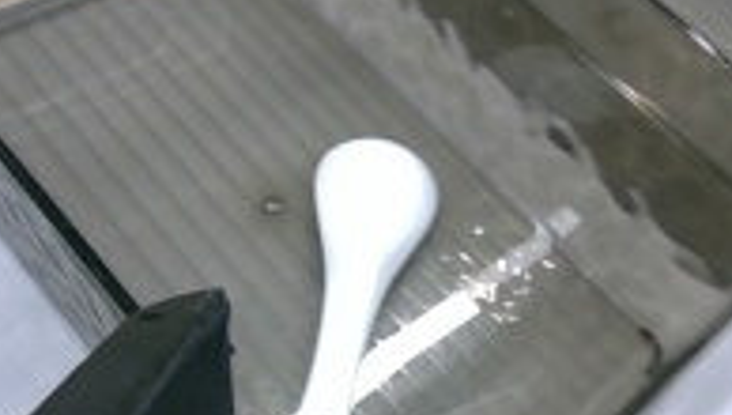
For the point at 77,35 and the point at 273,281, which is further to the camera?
the point at 77,35

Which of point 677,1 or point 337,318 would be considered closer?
point 337,318

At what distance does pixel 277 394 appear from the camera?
0.247 m

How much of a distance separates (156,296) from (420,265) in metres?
0.087

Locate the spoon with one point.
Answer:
[356, 303]

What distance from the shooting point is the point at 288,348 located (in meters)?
0.257

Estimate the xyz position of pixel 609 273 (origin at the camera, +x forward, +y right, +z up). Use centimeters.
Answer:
(28.1, 8.6, -2.3)

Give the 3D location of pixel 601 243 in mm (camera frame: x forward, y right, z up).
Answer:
(276, 81, -12)

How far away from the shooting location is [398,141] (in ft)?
1.020

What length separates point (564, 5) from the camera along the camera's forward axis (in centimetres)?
29.1

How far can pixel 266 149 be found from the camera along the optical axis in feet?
0.985

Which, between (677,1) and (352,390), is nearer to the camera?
(352,390)

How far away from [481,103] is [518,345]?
0.283 ft

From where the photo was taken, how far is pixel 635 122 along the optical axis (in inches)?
9.48

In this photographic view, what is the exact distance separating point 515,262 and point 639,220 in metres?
0.048

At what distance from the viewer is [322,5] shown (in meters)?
0.339

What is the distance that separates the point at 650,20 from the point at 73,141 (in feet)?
0.648

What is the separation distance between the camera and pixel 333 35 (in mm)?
338
